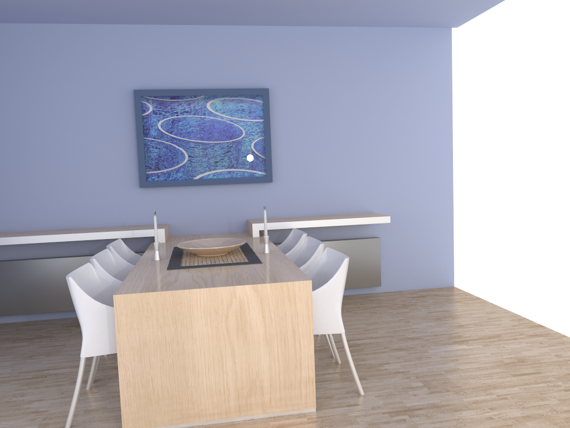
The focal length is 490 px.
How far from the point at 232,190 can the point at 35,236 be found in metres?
1.77

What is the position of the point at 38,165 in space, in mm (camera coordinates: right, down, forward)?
(-2249, -440, 4514)

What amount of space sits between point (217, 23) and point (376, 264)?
2.82m

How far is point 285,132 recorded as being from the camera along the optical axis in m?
4.86

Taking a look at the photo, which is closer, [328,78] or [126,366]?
[126,366]

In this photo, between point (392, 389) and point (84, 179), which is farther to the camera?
point (84, 179)

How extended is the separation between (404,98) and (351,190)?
1081mm

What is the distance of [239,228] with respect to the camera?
486 cm

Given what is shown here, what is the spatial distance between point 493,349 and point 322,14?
3.14 m

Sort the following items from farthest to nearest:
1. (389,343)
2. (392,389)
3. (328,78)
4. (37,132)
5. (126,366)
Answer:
(328,78) > (37,132) > (389,343) > (392,389) > (126,366)

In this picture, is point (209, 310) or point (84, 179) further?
point (84, 179)

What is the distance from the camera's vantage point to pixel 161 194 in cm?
471

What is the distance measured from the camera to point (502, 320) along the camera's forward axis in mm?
4089

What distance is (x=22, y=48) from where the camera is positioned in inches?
174

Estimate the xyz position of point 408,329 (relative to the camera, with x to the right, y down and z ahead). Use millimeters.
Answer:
(990, 921, 3955)

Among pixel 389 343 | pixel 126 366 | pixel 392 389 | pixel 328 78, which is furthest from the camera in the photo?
pixel 328 78

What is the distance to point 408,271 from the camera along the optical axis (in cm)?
519

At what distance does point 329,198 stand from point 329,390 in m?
2.41

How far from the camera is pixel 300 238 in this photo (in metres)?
4.28

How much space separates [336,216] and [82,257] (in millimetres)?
2412

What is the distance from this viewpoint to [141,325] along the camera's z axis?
2.47 m

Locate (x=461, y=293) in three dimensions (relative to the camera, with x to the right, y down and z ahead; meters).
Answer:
(1.79, 0.80, 4.99)

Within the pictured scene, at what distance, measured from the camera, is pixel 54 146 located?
4523 mm
